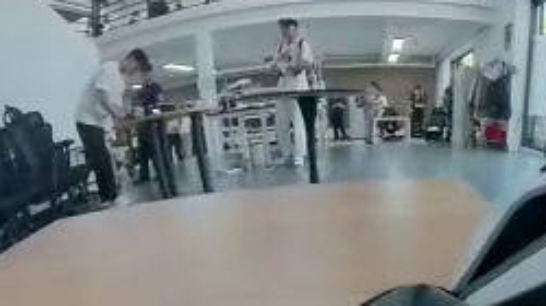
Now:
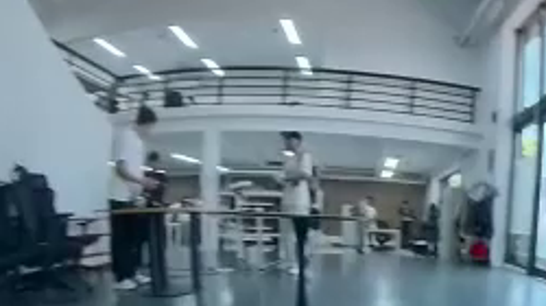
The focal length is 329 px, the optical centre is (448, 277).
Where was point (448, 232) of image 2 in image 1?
[462, 115]
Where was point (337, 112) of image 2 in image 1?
out of view
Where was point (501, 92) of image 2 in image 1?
out of view
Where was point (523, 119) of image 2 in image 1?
out of view
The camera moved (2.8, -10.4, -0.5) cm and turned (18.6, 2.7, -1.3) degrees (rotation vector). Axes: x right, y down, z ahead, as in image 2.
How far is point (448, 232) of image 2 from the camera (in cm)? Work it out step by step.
In image 1: (462, 115)
Lens distortion: too large to triangulate
Depth by eye ≈ 623.0 cm
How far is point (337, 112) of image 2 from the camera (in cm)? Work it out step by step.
In image 1: out of view, so can't triangulate
Depth by eye ≈ 544.8 cm
